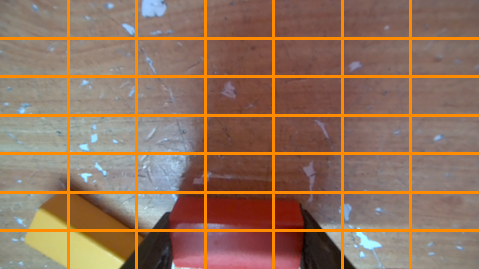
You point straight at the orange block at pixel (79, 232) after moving 0.080 metres to the left and 0.004 metres down.
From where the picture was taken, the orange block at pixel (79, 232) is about 0.095 metres away.
